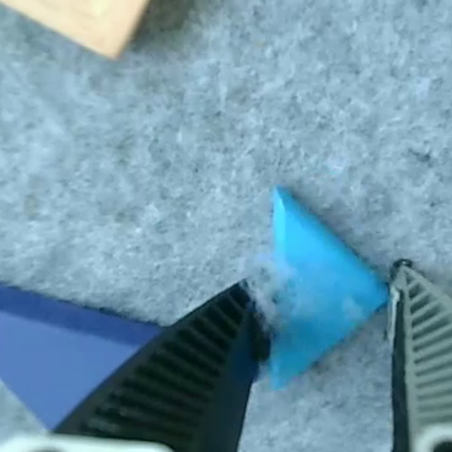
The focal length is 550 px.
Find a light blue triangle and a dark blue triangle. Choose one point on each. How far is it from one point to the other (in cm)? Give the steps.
Light blue triangle: pixel (308, 268), depth ≈ 10.8 cm
Dark blue triangle: pixel (35, 335), depth ≈ 10.9 cm
Gap across the image ≈ 5.5 cm
Depth gap = 10.9 - 10.8 = 0.1 cm
Straight-line distance = sqrt(gap across the image^2 + depth gap^2) = sqrt(5.5^2 + 0.1^2) = 5.5 cm
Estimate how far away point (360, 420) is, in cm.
14.1
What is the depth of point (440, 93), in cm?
10.3
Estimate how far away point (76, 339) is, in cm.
11.0
